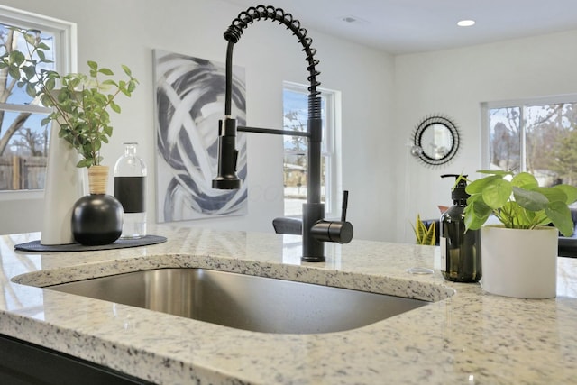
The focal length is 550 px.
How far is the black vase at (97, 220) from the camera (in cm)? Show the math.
Edge pixels: (97, 193), (97, 246)
Actual size ≈ 13.6 cm
Apparent size = 246 − 193 = 53 px
Depth = focal length × actual size / apparent size = 550 × 13.6 / 53 = 141.1 cm
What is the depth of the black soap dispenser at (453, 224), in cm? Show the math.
Edge pixels: (460, 175), (459, 282)
Actual size ≈ 19.2 cm
Apparent size = √((460 − 459)² + (282 − 175)²) = 107 px
Depth = focal length × actual size / apparent size = 550 × 19.2 / 107 = 98.7 cm
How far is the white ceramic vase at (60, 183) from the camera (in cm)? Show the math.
Edge pixels: (55, 122), (44, 245)
Actual size ≈ 33.0 cm
Apparent size = √((55 − 44)² + (245 − 122)²) = 123 px
Depth = focal length × actual size / apparent size = 550 × 33.0 / 123 = 147.6 cm
